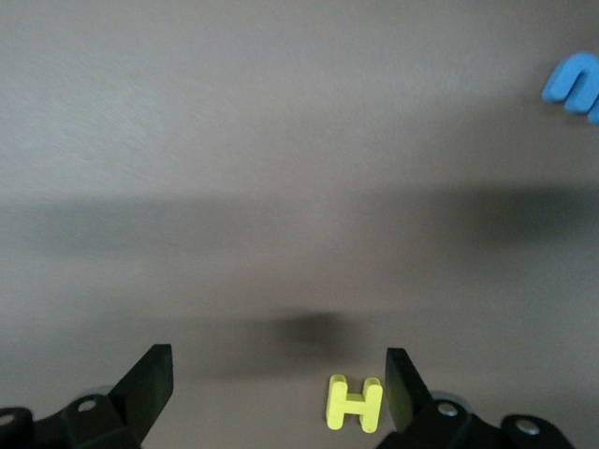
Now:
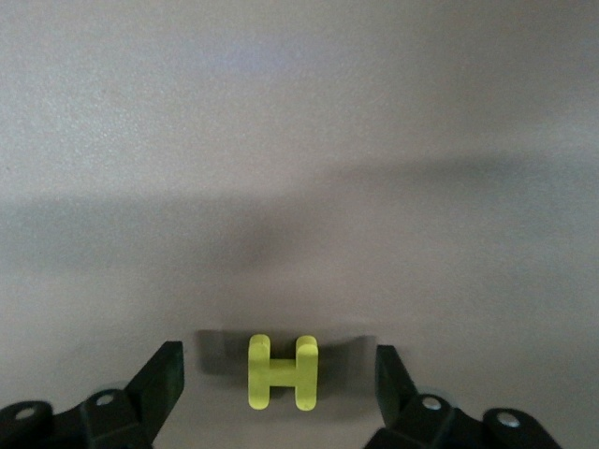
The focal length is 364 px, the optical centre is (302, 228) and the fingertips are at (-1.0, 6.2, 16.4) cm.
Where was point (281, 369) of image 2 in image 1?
[354, 401]
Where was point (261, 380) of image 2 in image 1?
[338, 408]
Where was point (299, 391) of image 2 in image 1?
[366, 418]
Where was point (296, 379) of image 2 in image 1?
[364, 409]
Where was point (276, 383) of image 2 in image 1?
[349, 411]
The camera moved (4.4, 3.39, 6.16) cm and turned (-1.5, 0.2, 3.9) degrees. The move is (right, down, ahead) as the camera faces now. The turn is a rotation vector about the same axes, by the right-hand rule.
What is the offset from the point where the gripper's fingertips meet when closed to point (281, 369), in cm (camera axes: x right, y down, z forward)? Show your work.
Same point in image 1: (354, 401)
Lens distortion: small
With the camera's turn undone = (354, 401) rotated by (1.5, -0.2, -3.9) degrees = (363, 386)
Shift in x = 363 - 281 = 82 px
Pixels from centre = 363 - 302 = 61 px
Depth = (focal length * move right - pixels from centre * move ahead) / shift = (364 * 4.4 - 61 * 6.16) / 82 = (1601.6 - 375.76) / 82 = 1225.84 / 82 = 14.9 cm
Right of the camera = (x - centre x) * depth / focal length = (281 - 302) * 14.9 / 364 = -0.9 cm
Down from the camera = (y - centre y) * depth / focal length = (369 - 228) * 14.9 / 364 = 5.8 cm
From the fingertips = (right, down, depth) - fingertips = (-0.9, 5.8, 14.9) - (-1.0, 6.2, 16.4) = (0.1, -0.4, -1.5) cm
Between the fingers? yes
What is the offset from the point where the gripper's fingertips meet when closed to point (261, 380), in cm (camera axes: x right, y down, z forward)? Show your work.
Same point in image 1: (338, 408)
Lens distortion: small
With the camera's turn undone = (338, 408) rotated by (1.5, -0.2, -3.9) degrees = (348, 393)
Shift in x = 348 - 261 = 87 px
Pixels from centre = 348 - 302 = 46 px
Depth = (focal length * move right - pixels from centre * move ahead) / shift = (364 * 4.4 - 46 * 6.16) / 87 = (1601.6 - 283.36) / 87 = 1318.24 / 87 = 15.2 cm
Right of the camera = (x - centre x) * depth / focal length = (261 - 302) * 15.2 / 364 = -1.7 cm
Down from the camera = (y - centre y) * depth / focal length = (380 - 228) * 15.2 / 364 = 6.3 cm
From the fingertips = (right, down, depth) - fingertips = (-1.7, 6.3, 15.2) - (-1.0, 6.2, 16.4) = (-0.7, 0.1, -1.2) cm
Between the fingers? yes
